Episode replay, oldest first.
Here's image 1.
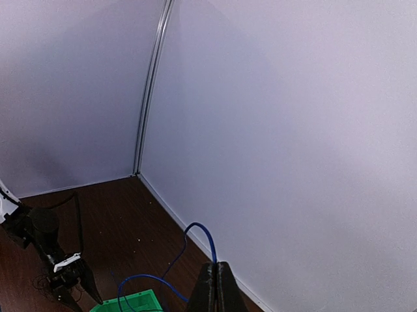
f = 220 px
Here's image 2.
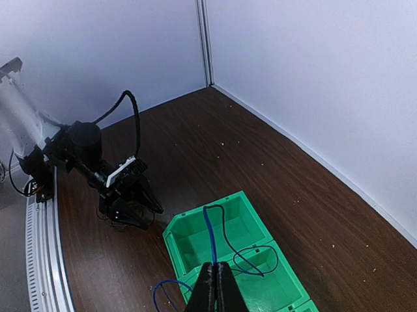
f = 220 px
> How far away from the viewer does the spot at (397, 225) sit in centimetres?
38.8 centimetres
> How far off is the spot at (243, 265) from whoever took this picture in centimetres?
33.3 centimetres
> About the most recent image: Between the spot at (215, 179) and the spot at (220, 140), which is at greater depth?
the spot at (220, 140)
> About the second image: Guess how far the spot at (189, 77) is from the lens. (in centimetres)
92.9 centimetres
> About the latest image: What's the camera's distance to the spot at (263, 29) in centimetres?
56.5 centimetres
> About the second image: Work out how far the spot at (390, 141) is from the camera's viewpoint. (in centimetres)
37.0 centimetres
